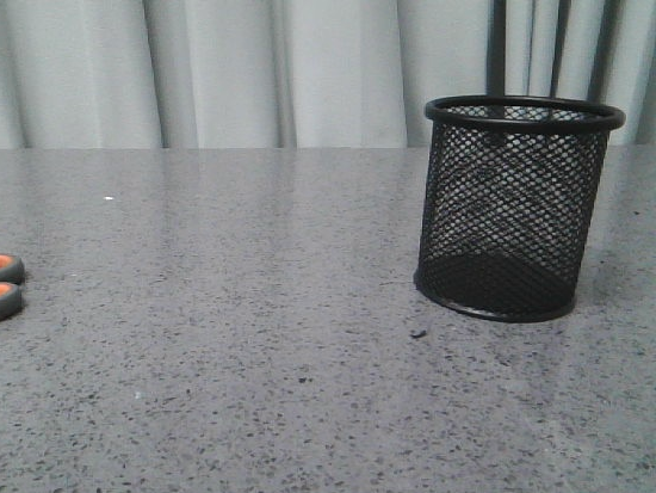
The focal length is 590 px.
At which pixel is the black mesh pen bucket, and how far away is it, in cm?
(511, 182), 26.3 cm
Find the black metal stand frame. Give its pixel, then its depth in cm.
(495, 71), 76.5 cm
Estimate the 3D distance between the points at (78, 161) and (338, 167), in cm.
31.5
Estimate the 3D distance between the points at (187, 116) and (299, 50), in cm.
15.3
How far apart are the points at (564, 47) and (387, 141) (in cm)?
22.9
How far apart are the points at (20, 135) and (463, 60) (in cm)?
51.6
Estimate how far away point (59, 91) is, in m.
0.691
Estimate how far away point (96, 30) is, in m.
0.621
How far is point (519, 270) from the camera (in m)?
0.277
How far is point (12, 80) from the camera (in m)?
0.662
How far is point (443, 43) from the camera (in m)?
0.671
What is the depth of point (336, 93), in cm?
65.0
